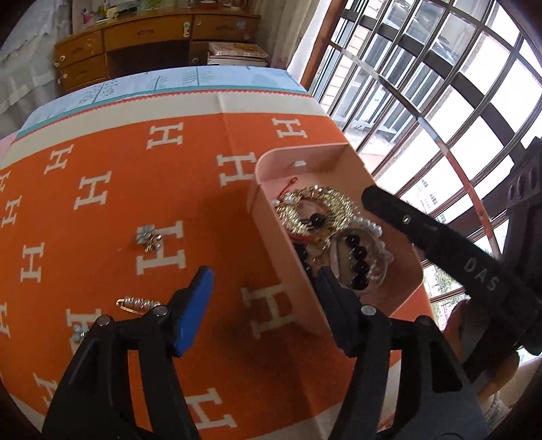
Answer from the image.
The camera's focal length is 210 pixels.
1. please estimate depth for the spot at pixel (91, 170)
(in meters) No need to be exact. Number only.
0.17
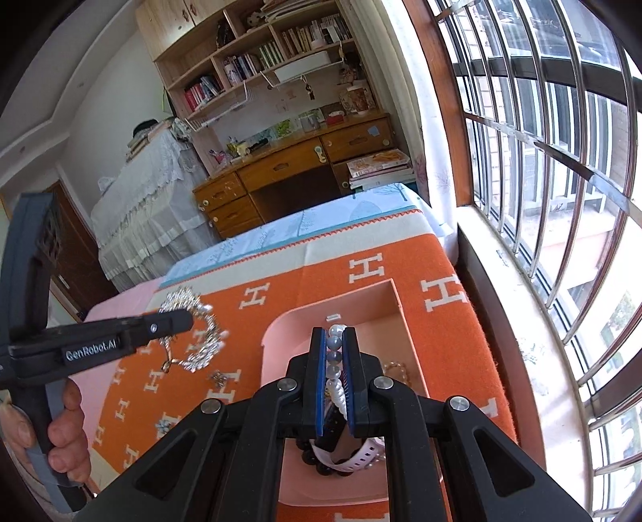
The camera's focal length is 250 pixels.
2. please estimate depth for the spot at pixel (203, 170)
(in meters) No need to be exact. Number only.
1.71
